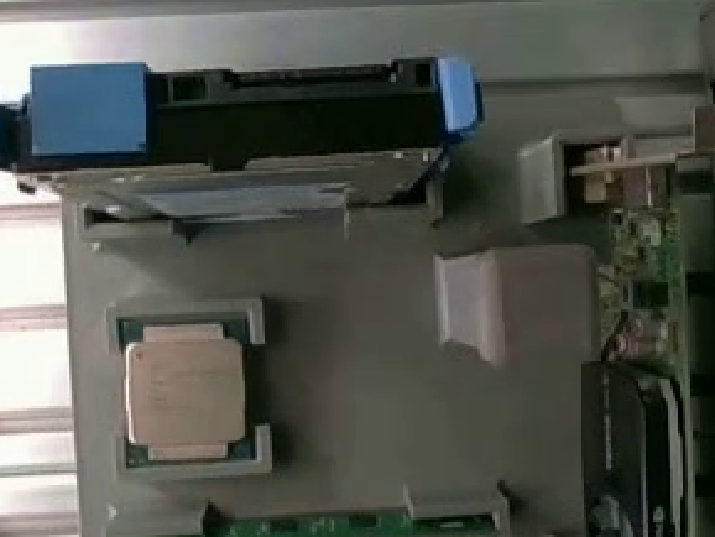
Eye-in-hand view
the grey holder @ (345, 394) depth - 37.3 cm
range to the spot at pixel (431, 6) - 38.4 cm
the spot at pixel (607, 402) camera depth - 32.8 cm
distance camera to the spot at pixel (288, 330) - 37.2 cm
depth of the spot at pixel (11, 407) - 37.5 cm
